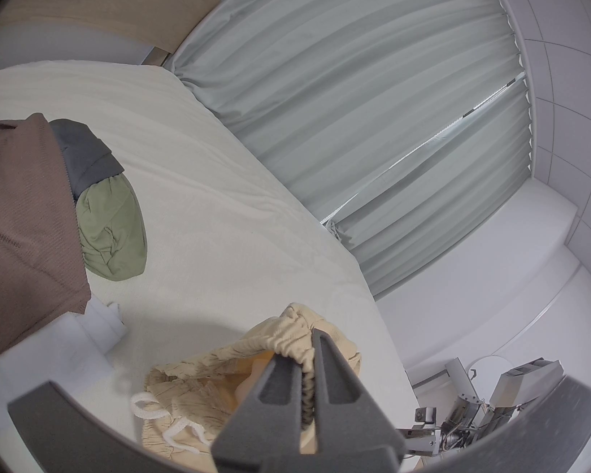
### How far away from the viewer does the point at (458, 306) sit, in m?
Roughly 1.497m.

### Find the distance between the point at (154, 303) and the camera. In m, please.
0.202m or so.

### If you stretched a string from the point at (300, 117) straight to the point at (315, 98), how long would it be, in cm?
They're about 14.0cm apart.

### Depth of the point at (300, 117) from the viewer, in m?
Maybe 0.957m.

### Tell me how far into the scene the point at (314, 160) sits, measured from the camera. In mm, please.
That's 1124mm.

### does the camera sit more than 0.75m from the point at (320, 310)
no

